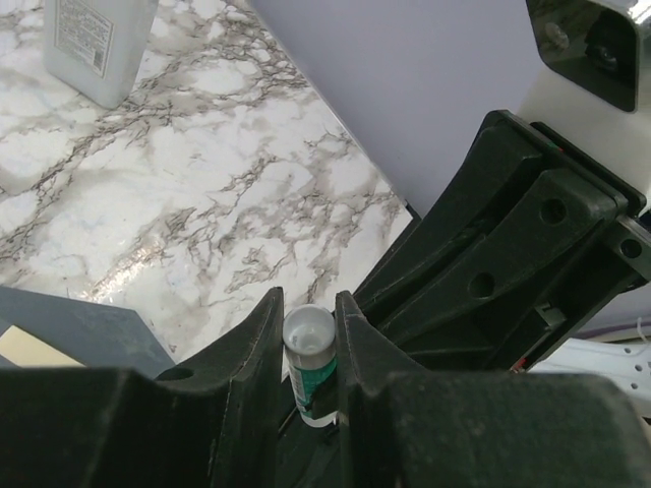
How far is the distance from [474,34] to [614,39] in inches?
18.50

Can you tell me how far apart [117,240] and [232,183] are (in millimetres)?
150

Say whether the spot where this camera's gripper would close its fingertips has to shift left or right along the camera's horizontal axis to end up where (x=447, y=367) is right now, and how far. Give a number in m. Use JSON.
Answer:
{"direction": "right", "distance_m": 0.059}

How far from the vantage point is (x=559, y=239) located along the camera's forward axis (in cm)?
12.0

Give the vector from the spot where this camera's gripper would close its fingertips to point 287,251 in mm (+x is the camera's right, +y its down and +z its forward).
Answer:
(-44, -15, 347)

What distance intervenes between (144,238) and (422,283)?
33.4 cm

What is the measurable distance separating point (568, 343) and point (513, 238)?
0.336 m

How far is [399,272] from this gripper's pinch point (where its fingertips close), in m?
0.036

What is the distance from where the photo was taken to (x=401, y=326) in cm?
14.7

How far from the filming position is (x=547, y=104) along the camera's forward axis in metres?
0.143

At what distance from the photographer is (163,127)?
454 mm

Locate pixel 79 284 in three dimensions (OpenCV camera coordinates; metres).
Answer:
(-0.224, 0.032, 0.356)

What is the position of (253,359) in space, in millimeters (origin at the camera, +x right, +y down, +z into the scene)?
(-15, 23, 83)

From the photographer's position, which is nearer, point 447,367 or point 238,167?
point 447,367

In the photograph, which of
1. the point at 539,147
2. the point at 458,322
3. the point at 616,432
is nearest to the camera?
the point at 616,432

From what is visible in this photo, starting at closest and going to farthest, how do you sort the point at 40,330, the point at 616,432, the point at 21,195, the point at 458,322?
the point at 616,432 → the point at 458,322 → the point at 40,330 → the point at 21,195

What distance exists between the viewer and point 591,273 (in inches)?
5.53

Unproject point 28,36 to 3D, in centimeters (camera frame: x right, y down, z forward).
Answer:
(-30.5, -21.7, 40.2)

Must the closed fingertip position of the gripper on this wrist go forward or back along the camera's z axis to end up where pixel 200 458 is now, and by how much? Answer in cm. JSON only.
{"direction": "back", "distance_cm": 11.6}

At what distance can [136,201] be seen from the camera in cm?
40.9

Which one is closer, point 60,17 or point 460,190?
point 460,190

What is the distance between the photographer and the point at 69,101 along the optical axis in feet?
1.325

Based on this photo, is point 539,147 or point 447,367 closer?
point 539,147

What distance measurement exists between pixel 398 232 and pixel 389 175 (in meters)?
0.120

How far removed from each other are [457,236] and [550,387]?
11.9cm

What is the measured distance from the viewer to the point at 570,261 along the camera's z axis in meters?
0.129

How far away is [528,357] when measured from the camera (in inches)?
6.69
